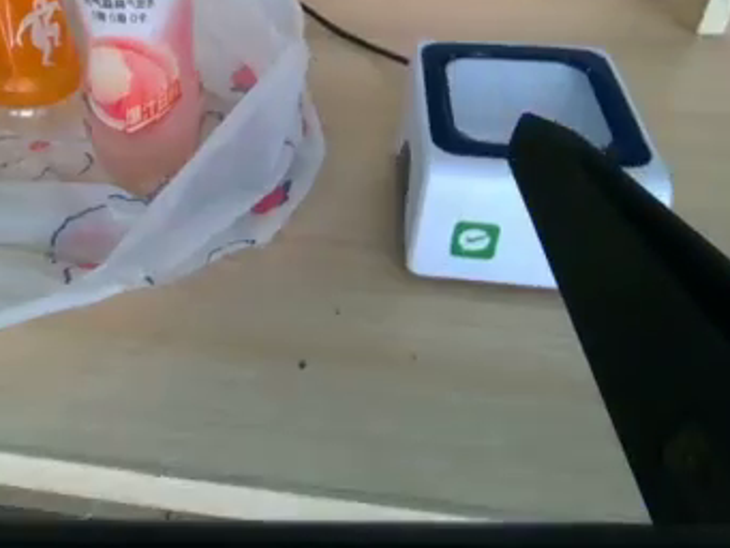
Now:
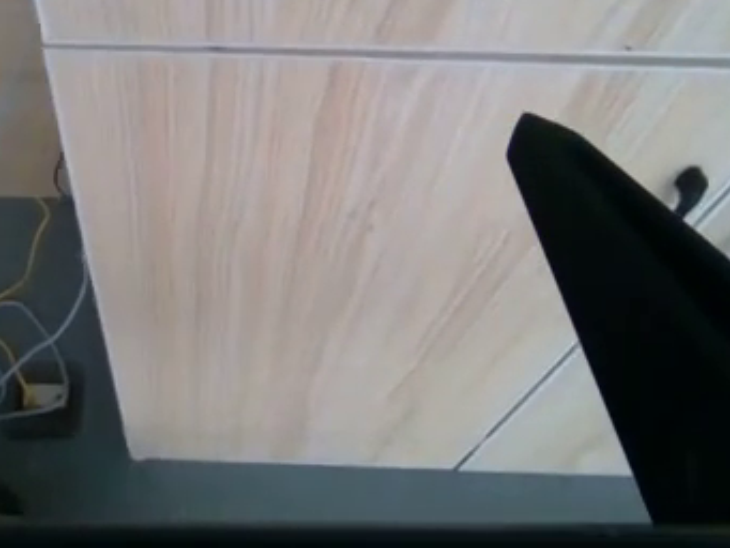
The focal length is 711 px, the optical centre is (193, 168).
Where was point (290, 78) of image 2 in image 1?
out of view
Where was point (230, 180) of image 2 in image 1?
out of view
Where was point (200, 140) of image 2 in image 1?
out of view
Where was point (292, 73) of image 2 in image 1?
out of view
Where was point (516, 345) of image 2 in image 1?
out of view
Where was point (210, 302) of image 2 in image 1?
out of view
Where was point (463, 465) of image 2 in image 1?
out of view
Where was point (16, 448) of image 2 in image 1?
out of view
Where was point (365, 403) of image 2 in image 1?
out of view
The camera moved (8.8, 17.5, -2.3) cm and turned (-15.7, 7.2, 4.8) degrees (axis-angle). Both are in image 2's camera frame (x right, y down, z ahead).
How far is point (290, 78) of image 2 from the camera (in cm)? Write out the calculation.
Same point in image 1: out of view, so can't triangulate
Depth by eye ≈ 40.7 cm
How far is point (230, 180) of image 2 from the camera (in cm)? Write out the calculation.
Same point in image 1: out of view, so can't triangulate
Depth by eye ≈ 48.8 cm
